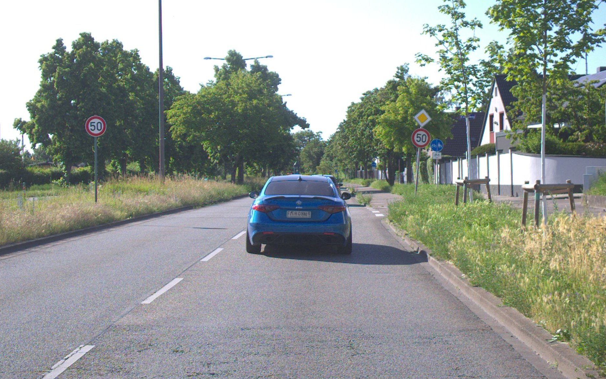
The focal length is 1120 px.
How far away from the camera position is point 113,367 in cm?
866

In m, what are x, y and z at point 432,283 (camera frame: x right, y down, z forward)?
(1.80, 1.29, 15.53)

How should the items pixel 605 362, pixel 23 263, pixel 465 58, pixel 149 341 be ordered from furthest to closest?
pixel 465 58
pixel 23 263
pixel 149 341
pixel 605 362

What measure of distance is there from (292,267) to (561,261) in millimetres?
5544

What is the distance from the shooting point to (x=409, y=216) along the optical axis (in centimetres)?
2884

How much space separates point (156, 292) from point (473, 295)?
12.9 feet

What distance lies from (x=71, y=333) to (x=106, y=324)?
1.77ft

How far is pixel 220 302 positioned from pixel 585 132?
44164 mm

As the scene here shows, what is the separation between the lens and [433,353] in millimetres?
9656

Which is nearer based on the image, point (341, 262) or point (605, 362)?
point (605, 362)

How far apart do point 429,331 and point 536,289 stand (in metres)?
1.13

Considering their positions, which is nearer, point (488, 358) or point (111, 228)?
point (488, 358)

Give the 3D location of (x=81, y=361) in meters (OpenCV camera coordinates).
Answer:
(-1.75, 1.35, 8.85)

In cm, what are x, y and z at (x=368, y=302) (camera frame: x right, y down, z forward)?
(76, 130, 1304)

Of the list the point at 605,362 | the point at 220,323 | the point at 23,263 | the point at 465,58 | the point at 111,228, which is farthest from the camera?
the point at 111,228

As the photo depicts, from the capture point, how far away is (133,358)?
909 cm

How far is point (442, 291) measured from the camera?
1454 centimetres

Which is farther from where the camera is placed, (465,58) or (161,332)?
(465,58)

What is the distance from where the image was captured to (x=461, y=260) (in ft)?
55.3

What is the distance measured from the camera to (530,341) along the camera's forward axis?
33.3 feet

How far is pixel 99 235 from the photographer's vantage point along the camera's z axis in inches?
1005

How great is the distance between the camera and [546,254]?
1348 cm

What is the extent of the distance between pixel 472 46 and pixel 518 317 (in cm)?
1578
